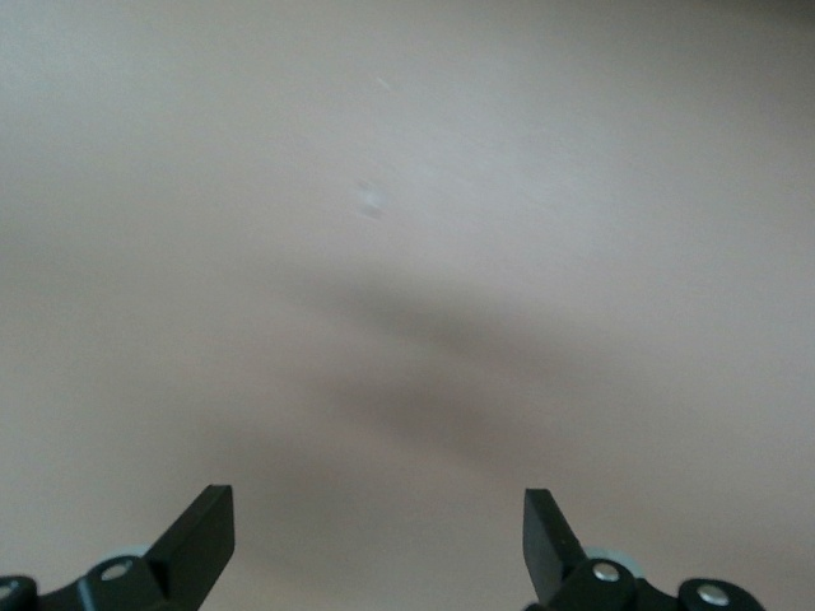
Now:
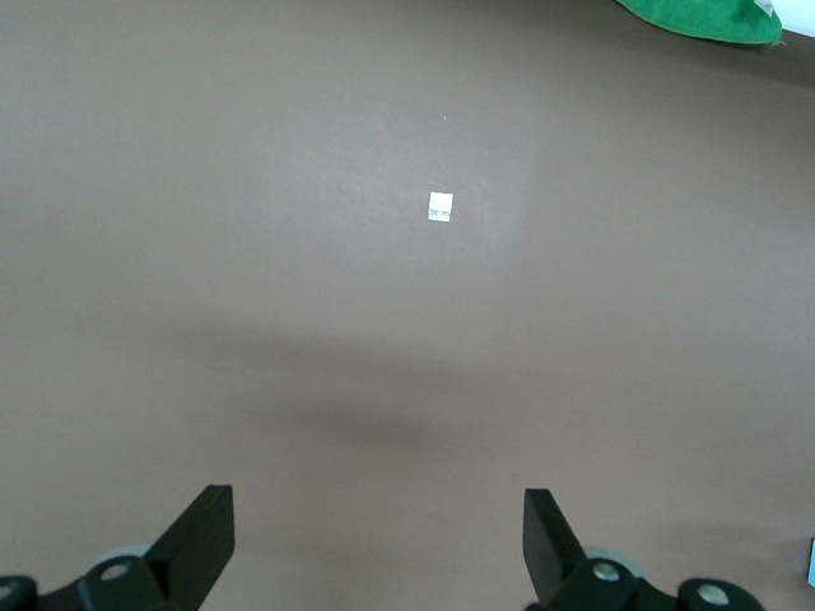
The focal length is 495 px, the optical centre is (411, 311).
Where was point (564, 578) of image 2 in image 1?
on the gripper
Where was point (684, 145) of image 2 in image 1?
[725, 141]
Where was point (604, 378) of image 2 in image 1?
[564, 449]
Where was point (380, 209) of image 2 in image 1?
[289, 195]
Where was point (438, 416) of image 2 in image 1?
[342, 460]
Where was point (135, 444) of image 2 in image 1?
[10, 433]
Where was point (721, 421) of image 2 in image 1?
[729, 535]
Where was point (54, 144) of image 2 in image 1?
out of view
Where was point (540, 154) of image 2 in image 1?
[507, 139]
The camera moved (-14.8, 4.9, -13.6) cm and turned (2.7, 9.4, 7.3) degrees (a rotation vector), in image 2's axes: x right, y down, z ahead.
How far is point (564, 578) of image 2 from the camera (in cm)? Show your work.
Match in image 1: it moves with the camera, so can't triangulate
Depth by eye ≈ 11.2 cm
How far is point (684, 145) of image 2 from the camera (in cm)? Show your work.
Match in image 1: (725, 141)
Lens distortion: small
Without the rotation = (725, 141) rotated by (-2.7, -9.4, -7.3) degrees = (598, 149)
Shift in x = 598 - 684 = -86 px
Pixels from centre = 598 - 411 = 187 px
Depth = (focal length * move right - pixels from centre * move ahead) / shift = (495 * (-14.8) - 187 * (-13.6)) / (-86) = (-7326 - (-2543.2)) / (-86) = -4782.8 / (-86) = 55.6 cm
